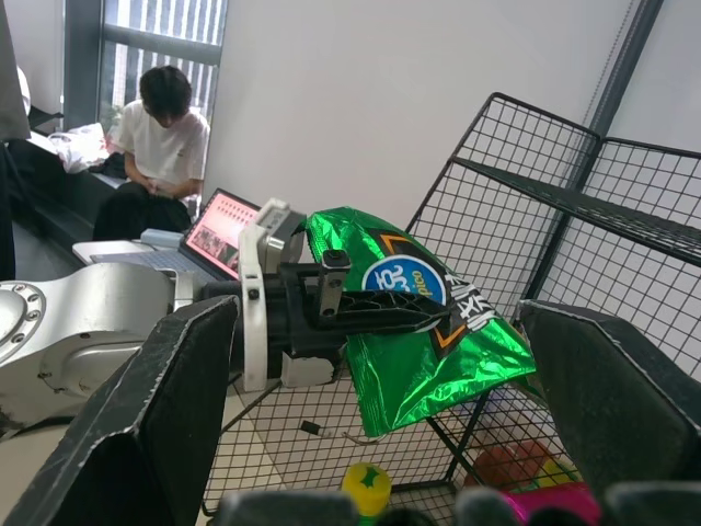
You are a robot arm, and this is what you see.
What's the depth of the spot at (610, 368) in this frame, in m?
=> Roughly 0.071m from the viewpoint.
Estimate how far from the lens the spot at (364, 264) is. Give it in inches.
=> Depth: 9.2in.
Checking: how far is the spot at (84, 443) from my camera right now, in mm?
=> Roughly 57mm from the viewpoint.
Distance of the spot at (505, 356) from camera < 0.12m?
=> No.
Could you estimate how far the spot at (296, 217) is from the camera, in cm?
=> The spot at (296, 217) sits about 25.2cm away.
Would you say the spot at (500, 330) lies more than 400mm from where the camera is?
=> No.
